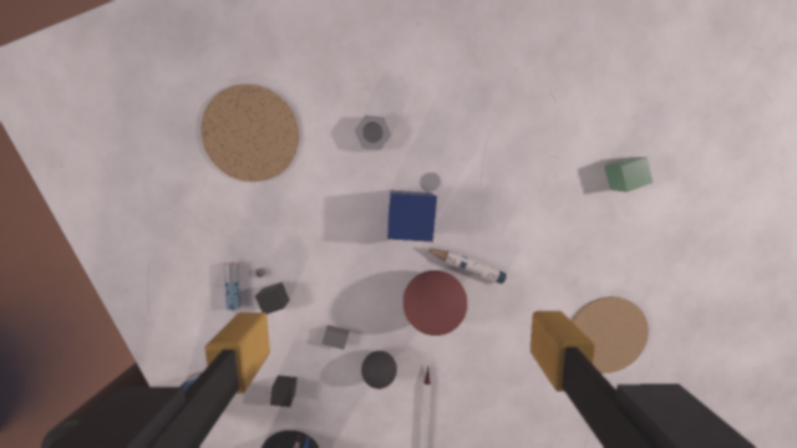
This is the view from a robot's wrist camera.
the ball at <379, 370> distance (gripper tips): 0.275 meters
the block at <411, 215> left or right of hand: right
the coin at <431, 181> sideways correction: right 0.034 meters
